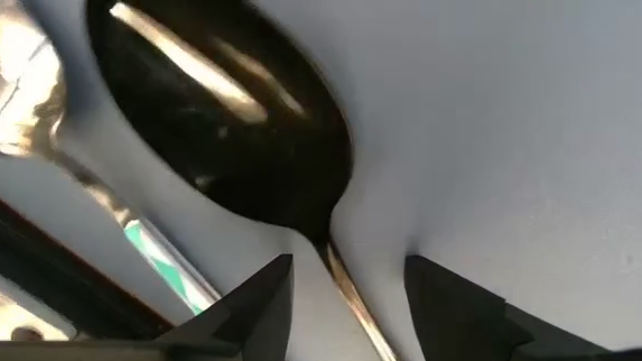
How far is it from the fingertips to the dark spoon at (x=223, y=123)?
A. 99 mm
B. 55 mm
C. 313 mm
D. 176 mm
Answer:
B.
If the gripper were to line up with the shiny silver spoon at (x=5, y=73), would it shift left or right?
A. right
B. left
Answer:
B.
On the wrist camera, does the arm need to shift up or down to be pointed dead at the shiny silver spoon at (x=5, y=73)?
A. down
B. up
Answer:
B.
